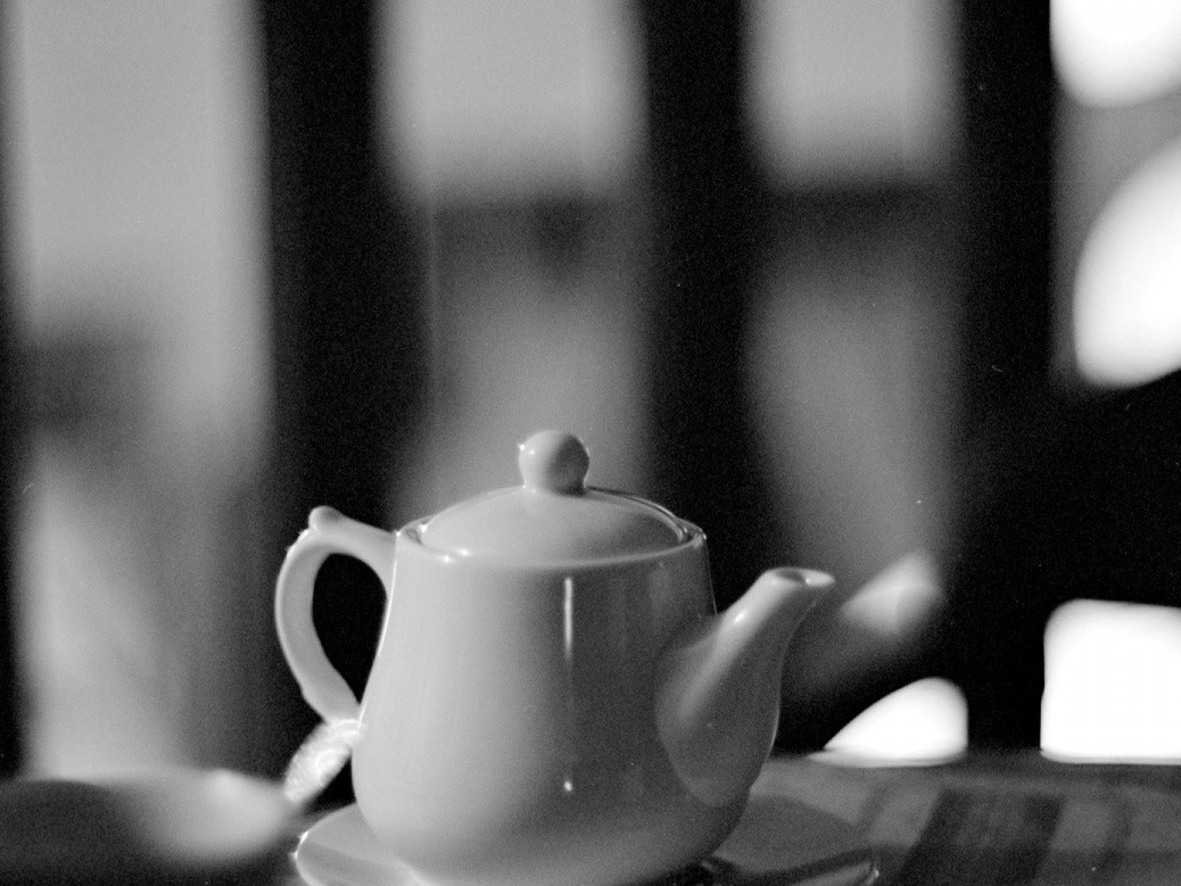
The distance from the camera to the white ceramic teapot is 66.4 cm.
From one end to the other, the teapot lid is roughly 6.6 cm.
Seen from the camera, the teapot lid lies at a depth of 67.7 cm.
